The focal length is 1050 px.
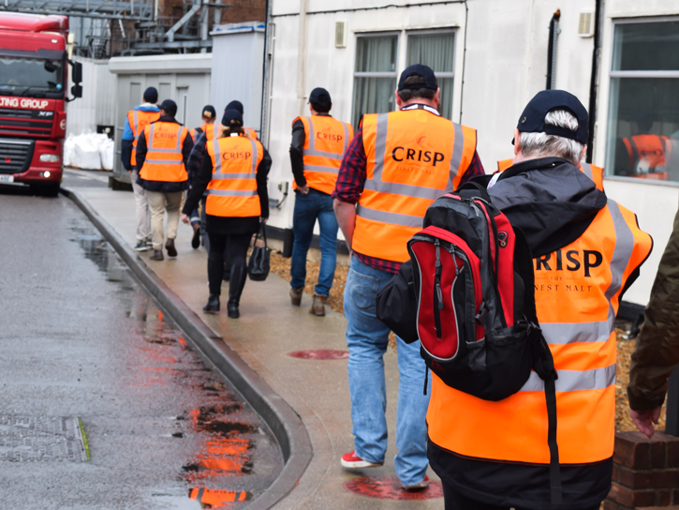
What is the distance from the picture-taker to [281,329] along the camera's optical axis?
9292 millimetres

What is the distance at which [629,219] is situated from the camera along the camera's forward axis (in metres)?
3.18

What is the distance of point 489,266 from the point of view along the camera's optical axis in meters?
2.84

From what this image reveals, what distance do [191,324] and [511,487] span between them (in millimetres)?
6718

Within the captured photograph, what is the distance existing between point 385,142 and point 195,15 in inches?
1369

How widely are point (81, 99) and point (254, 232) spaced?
28.1 meters

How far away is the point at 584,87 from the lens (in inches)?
409

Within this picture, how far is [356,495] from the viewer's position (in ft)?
16.6

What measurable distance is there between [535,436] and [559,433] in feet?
0.24

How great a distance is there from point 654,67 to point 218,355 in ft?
16.3

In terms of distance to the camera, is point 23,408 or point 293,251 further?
point 293,251

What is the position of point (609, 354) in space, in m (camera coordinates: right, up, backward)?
(0.81, -0.30, -3.13)

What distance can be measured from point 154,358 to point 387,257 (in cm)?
375

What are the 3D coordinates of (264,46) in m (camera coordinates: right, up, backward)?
(-1.16, 3.24, -16.45)

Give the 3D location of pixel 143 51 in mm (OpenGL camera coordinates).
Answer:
(-7161, 7463, -38909)

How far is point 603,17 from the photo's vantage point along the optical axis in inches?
401

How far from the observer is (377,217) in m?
5.40

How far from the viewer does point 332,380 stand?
747 cm

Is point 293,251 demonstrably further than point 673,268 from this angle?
Yes

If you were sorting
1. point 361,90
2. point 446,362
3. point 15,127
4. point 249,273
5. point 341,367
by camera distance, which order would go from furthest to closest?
point 15,127, point 361,90, point 249,273, point 341,367, point 446,362

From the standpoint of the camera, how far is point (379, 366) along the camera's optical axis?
530 centimetres

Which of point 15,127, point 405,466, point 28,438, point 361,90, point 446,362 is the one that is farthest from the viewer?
point 15,127

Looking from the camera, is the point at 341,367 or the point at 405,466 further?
the point at 341,367
